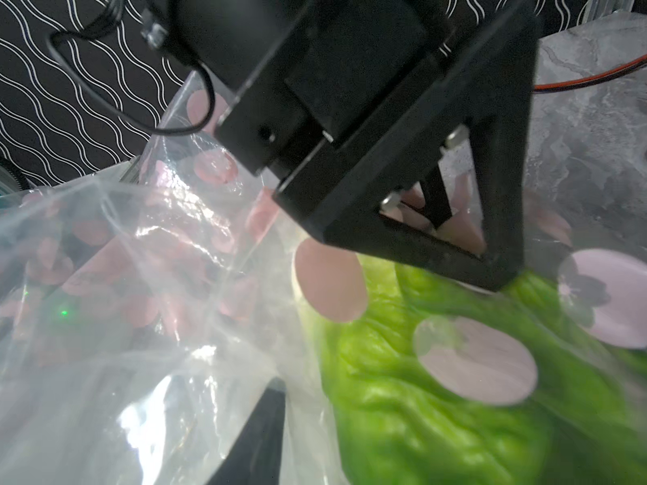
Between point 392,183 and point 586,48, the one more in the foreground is point 392,183.
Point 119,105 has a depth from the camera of 458 millimetres.
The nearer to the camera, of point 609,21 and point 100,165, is point 609,21.
